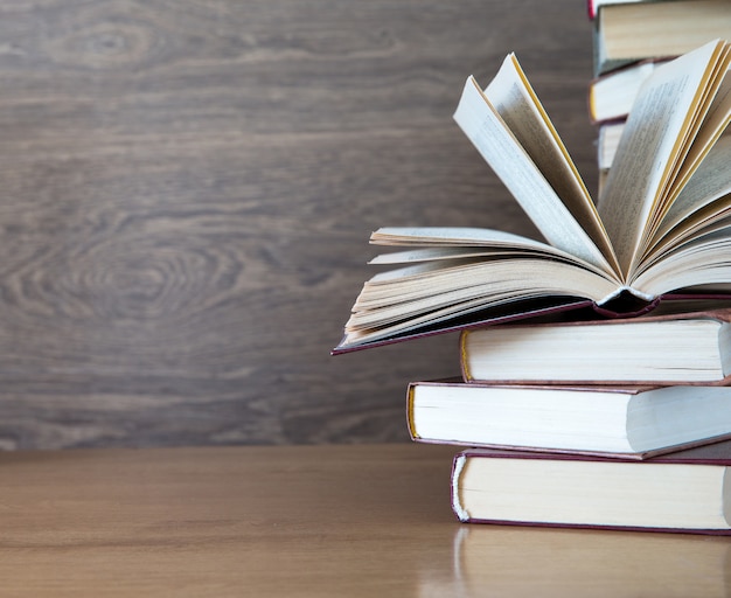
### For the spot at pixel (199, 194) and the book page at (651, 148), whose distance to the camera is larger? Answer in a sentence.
Seen from the camera, of the spot at pixel (199, 194) and the book page at (651, 148) the further one is the spot at pixel (199, 194).

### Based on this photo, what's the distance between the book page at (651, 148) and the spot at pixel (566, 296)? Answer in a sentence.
The spot at pixel (566, 296) lies at a distance from the book page at (651, 148) of about 3.6 inches.

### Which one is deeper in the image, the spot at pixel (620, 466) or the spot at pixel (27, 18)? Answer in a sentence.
Between the spot at pixel (620, 466) and the spot at pixel (27, 18), the one that lies farther from the camera is the spot at pixel (27, 18).

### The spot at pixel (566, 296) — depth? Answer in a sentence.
From the viewpoint of this photo, the spot at pixel (566, 296) is 27.8 inches away.

